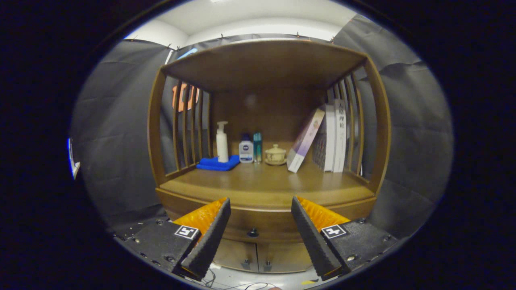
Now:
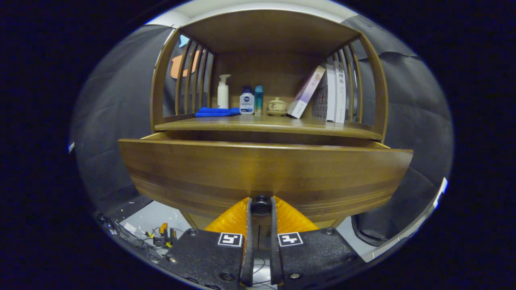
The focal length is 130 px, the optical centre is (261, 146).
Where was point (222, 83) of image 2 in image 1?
[220, 131]
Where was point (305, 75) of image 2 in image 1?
[304, 116]
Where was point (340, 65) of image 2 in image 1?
[341, 104]
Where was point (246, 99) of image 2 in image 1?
[245, 148]
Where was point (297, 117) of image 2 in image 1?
[295, 172]
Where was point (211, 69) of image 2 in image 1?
[209, 109]
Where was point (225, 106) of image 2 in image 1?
[225, 157]
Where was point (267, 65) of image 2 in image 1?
[265, 106]
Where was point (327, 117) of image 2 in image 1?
[325, 168]
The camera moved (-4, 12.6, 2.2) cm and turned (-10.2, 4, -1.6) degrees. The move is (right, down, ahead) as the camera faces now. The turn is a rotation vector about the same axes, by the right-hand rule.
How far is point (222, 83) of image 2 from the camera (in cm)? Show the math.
Same point in image 1: (220, 131)
Lens distortion: too large to triangulate
Estimated depth ≈ 44.6 cm
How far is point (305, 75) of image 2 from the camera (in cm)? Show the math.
Same point in image 1: (304, 116)
Lens distortion: too large to triangulate
Estimated depth ≈ 47.7 cm
